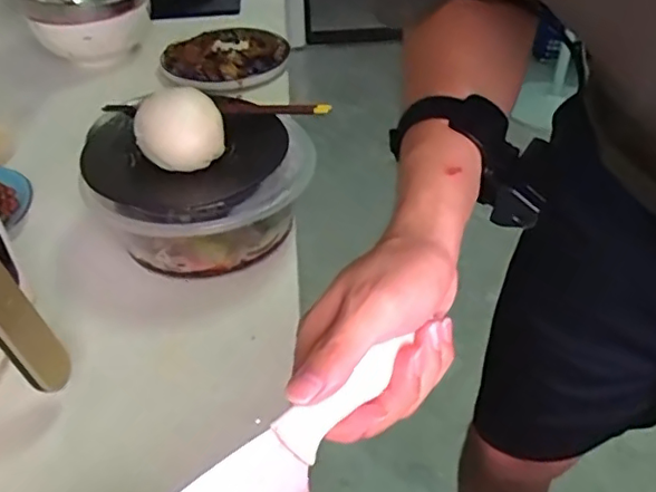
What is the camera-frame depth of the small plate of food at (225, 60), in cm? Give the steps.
Opposite edges: (159, 60), (287, 60)
Physical size parallel to the image plane: about 21.0 cm
Size in pixels = 287 - 159 = 128 px
Focal length: about 630 px
Depth = focal length * physical size / size in pixels = 630 * 21.0 / 128 = 103.4 cm
